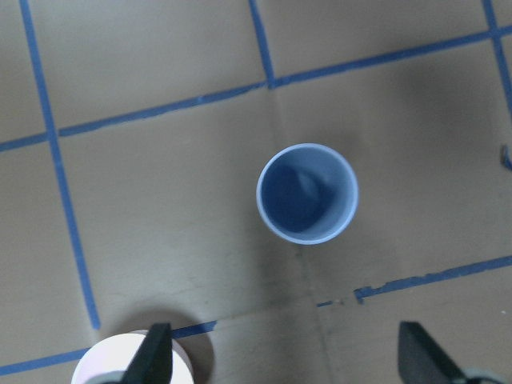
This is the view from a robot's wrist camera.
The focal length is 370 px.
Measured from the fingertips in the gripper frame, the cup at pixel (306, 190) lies 39 millimeters right, 37 millimeters up and 233 millimeters forward.
